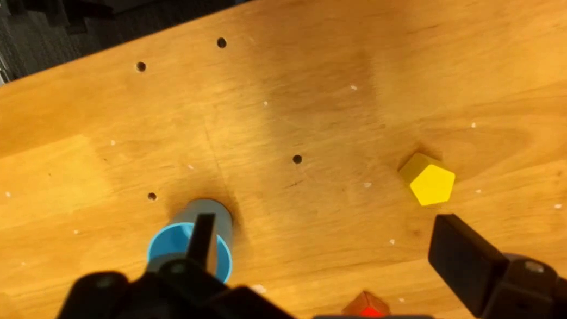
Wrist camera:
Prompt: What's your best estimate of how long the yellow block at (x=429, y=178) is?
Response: It comes to about 5.2 centimetres.

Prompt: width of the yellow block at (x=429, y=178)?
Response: Just about 3.6 centimetres.

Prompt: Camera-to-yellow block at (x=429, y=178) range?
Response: The camera is 37.8 centimetres from the yellow block at (x=429, y=178).

